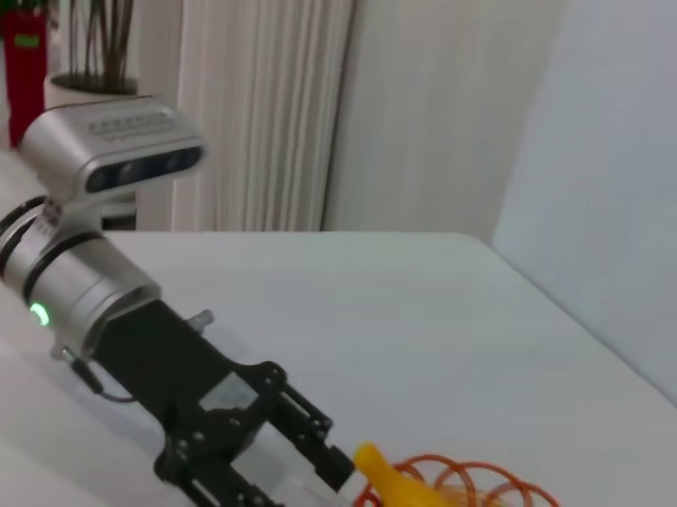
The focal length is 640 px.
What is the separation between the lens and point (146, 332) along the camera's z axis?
1.135ft

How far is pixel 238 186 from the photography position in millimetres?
1897

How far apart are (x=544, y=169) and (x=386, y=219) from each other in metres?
0.852

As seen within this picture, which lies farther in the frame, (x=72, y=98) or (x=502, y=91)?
(x=72, y=98)

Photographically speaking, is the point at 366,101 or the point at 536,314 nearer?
the point at 536,314

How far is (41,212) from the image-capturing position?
1.155 ft

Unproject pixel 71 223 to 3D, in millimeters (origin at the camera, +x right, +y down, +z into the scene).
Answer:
(-149, -17, 351)

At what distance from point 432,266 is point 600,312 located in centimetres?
17.5

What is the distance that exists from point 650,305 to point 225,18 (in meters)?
1.435

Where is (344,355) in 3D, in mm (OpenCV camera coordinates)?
(-1, 83, 524)

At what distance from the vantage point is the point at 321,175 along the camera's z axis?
1.920 metres

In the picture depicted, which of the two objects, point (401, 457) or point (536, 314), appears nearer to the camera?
point (401, 457)

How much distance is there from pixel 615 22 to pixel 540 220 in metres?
0.212

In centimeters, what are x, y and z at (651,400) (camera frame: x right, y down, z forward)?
(25.0, 12.0, 52.9)

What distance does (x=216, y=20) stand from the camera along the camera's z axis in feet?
5.576

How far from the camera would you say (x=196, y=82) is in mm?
1765

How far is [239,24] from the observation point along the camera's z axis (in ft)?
5.600

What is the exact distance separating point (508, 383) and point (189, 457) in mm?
298

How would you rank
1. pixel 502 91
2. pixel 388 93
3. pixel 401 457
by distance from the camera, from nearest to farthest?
pixel 401 457
pixel 502 91
pixel 388 93

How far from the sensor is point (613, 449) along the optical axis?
464 mm

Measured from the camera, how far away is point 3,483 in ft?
1.196

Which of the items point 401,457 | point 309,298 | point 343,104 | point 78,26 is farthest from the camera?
point 78,26

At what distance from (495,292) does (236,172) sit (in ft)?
4.372
